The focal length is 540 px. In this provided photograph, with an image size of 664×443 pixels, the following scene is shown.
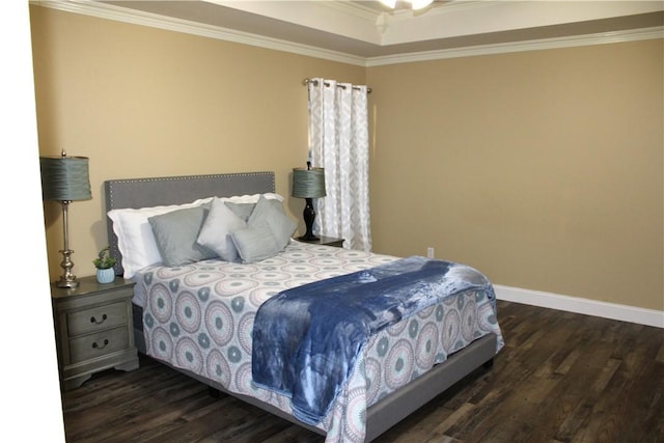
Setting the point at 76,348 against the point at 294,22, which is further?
the point at 294,22

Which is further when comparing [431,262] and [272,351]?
[431,262]

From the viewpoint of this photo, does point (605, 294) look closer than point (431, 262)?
No

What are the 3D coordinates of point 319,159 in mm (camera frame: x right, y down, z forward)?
(-132, -634, 5473)

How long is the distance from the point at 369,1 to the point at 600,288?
3.25 meters

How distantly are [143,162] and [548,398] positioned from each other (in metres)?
3.25

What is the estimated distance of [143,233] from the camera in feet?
12.3

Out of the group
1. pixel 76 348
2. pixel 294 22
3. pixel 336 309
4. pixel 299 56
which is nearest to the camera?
pixel 336 309

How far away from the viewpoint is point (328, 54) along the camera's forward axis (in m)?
5.52

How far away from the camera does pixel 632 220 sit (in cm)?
457

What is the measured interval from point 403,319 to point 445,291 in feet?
1.61

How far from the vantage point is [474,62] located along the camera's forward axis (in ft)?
17.2

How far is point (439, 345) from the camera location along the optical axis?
3.16 metres

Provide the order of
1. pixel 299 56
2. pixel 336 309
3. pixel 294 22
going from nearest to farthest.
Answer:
pixel 336 309 → pixel 294 22 → pixel 299 56

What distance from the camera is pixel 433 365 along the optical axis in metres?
3.11

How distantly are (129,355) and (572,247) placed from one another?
12.5 ft

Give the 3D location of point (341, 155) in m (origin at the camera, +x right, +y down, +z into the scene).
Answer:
(0.10, -0.70, 5.66)

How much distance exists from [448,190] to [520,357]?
214 centimetres

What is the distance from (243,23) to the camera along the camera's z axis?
4.30 m

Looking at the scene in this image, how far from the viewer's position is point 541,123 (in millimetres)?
4930

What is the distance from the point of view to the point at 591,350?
158 inches

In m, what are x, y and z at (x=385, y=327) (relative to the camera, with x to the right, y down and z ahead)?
(0.27, 0.52, 2.67)

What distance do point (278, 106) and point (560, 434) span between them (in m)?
3.60
